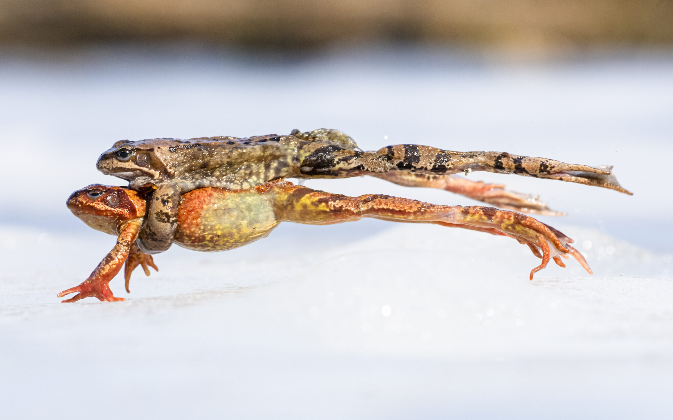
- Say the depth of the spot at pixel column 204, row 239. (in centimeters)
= 24.4
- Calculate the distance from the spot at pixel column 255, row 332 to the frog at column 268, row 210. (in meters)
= 0.056
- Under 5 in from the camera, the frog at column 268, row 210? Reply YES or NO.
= NO
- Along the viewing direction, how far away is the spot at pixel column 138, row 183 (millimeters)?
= 247
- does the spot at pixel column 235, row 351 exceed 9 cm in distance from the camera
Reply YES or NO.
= YES
